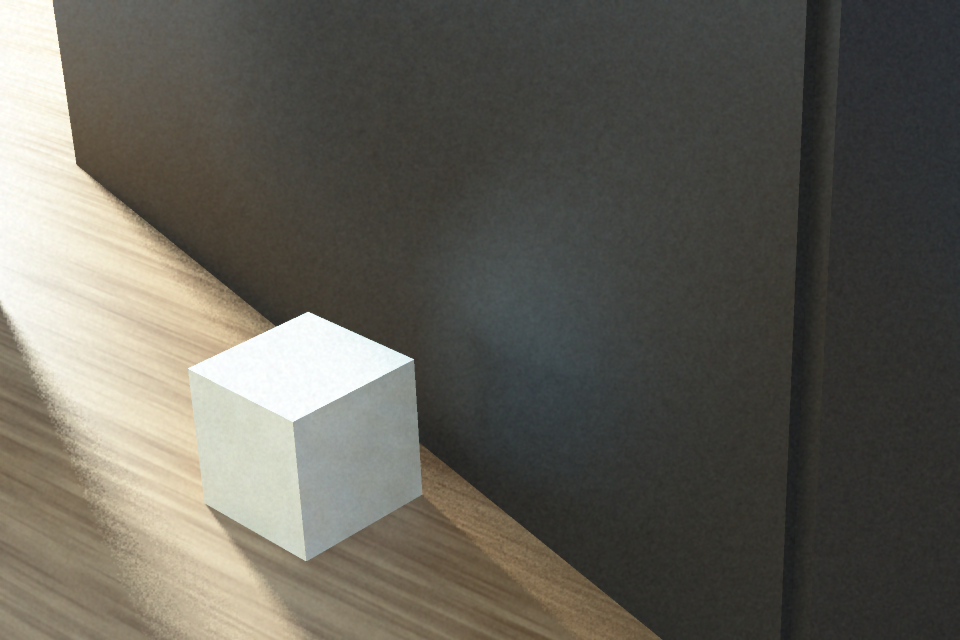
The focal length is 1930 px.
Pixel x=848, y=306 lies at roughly 18 inches from the camera.
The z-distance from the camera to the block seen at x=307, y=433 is 22 inches.
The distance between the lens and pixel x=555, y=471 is 22 inches.
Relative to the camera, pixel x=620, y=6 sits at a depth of 19 inches.
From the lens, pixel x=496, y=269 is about 22 inches away.
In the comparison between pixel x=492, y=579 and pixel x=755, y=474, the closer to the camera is pixel x=755, y=474.
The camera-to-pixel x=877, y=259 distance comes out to 18 inches.
